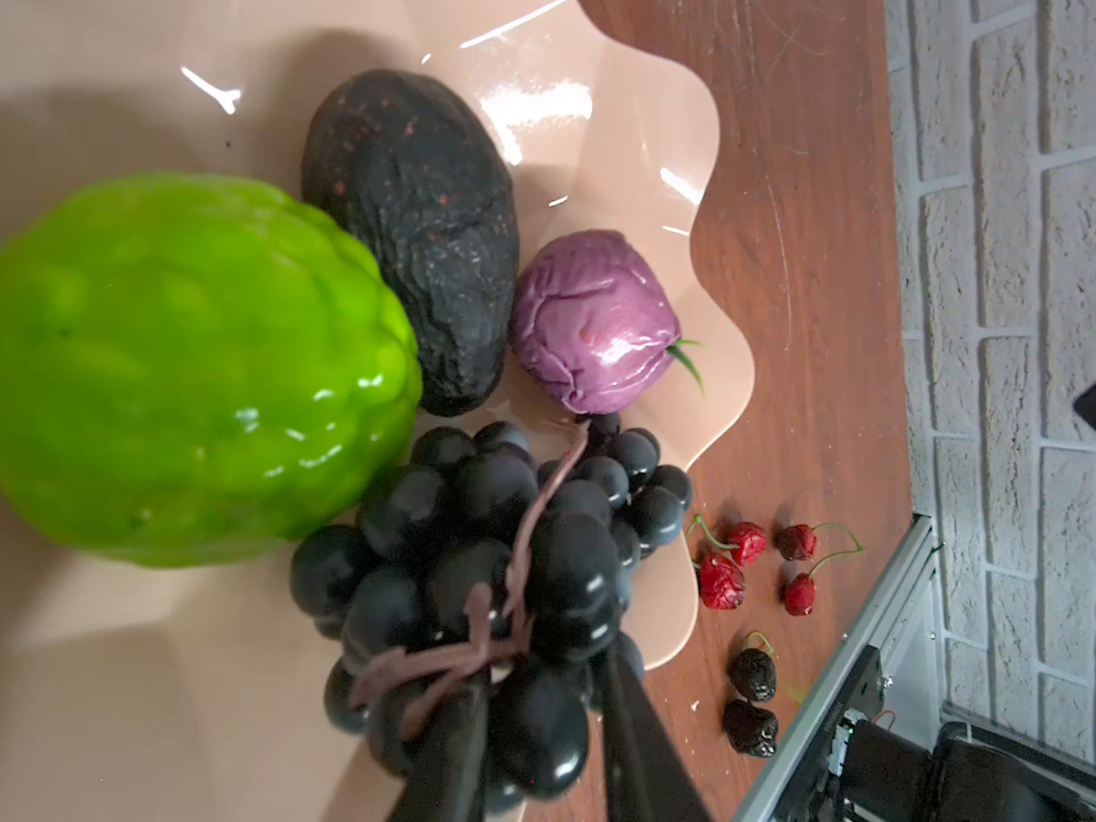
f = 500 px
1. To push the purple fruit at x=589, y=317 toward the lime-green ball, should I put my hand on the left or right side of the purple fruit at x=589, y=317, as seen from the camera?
Right.
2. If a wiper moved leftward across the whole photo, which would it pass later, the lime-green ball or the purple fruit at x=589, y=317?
The lime-green ball.
